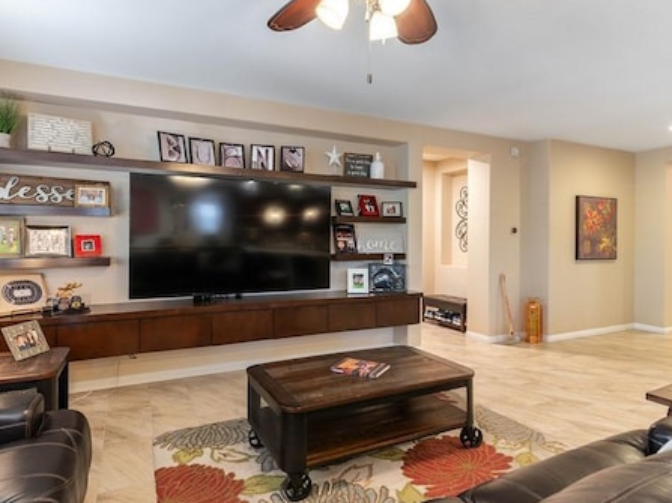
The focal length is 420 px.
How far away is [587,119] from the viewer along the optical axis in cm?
440

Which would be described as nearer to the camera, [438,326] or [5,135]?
[5,135]

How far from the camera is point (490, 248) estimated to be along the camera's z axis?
5.26 m

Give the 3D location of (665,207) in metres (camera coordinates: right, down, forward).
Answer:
(4.53, -0.60, 5.68)

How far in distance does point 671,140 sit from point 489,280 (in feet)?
9.53

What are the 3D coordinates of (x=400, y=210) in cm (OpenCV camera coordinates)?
(73, -45, 469)

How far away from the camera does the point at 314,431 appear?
232 cm

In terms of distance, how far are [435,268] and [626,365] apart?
337 centimetres

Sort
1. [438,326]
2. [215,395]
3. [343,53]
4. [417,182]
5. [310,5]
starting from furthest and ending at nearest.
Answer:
1. [438,326]
2. [417,182]
3. [215,395]
4. [343,53]
5. [310,5]

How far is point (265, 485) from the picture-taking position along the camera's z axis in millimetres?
2177

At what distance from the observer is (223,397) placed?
11.2ft

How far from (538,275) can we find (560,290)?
1.07ft

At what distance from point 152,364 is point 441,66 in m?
3.44

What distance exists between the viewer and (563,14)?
7.77 feet

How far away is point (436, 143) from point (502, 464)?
11.4 ft

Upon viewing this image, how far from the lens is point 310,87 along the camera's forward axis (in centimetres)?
359

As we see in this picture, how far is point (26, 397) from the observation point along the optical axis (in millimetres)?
1873

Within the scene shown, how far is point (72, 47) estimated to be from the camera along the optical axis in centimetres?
290

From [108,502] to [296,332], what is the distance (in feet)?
6.70

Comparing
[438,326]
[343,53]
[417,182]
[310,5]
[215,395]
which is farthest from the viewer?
[438,326]

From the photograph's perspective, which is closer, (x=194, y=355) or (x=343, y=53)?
(x=343, y=53)

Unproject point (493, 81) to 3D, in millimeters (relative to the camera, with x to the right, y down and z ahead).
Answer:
(1293, -1387, 3400)
